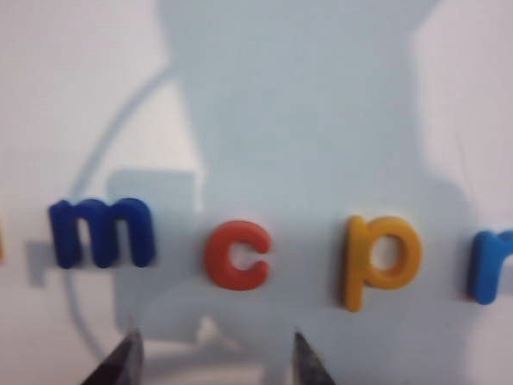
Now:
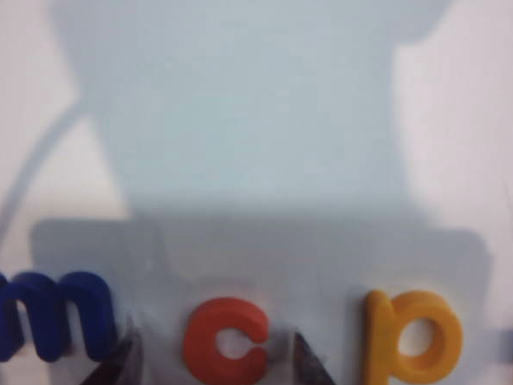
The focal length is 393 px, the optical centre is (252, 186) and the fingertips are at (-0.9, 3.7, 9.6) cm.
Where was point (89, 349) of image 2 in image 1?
[134, 257]
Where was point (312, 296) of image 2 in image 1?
[305, 219]
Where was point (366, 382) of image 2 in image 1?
[345, 288]
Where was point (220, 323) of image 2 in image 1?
[234, 236]
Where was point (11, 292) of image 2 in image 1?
[77, 211]
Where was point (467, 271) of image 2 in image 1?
[427, 200]
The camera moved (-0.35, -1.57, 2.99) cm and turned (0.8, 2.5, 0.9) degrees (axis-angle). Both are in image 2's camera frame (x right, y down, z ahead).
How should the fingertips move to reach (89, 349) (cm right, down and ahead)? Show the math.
In image 1: (134, 257)
Lens distortion: small
Corrected for the turn = (134, 257) rotated by (-0.8, -2.5, -0.9) degrees = (116, 266)
Parallax in y = 266 - 349 = -83 px
Pixels from centre = 266 - 186 = 80 px
Depth = (focal length × move down - pixels from centre × move ahead) / parallax = (393 × (-1.57) - 80 × 2.99) / (-83) = (-617.01 - 239.2) / (-83) = -856.21 / (-83) = 10.3 cm
Right of the camera = (x - centre x) × depth / focal length = (89 - 252) × 10.3 / 393 = -4.3 cm
Down from the camera = (y - centre y) × depth / focal length = (349 - 186) × 10.3 / 393 = 4.3 cm
From the fingertips = (right, down, depth) - fingertips = (-4.3, 4.3, 10.3) - (-0.9, 3.7, 9.6) = (-3.4, 0.6, 0.7) cm
Would the fingertips close on that exact spot? maybe
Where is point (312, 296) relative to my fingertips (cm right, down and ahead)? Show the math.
In image 1: (305, 219)
Lens distortion: small
Corrected for the turn = (305, 219) rotated by (-0.8, -2.5, -0.9) degrees = (288, 224)
Parallax in y = 224 - 296 = -72 px
Pixels from centre = 224 - 186 = 38 px
Depth = (focal length × move down - pixels from centre × move ahead) / parallax = (393 × (-1.57) - 38 × 2.99) / (-72) = (-617.01 - 113.62) / (-72) = -730.63 / (-72) = 10.1 cm
Right of the camera = (x - centre x) × depth / focal length = (312 - 252) × 10.1 / 393 = 1.5 cm
Down from the camera = (y - centre y) × depth / focal length = (296 - 186) × 10.1 / 393 = 2.8 cm
From the fingertips = (right, down, depth) - fingertips = (1.5, 2.8, 10.1) - (-0.9, 3.7, 9.6) = (2.4, -0.9, 0.5) cm
Would the fingertips close on that exact spot? maybe
